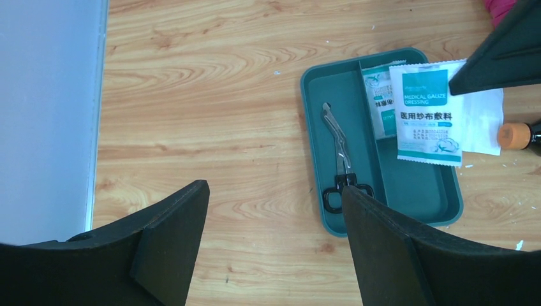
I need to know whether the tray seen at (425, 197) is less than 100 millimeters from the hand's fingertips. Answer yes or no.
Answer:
no
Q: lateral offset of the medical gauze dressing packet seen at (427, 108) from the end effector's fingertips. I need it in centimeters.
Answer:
right by 13.4 centimeters
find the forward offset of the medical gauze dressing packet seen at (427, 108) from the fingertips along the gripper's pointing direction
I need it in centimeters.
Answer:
11.0 centimeters
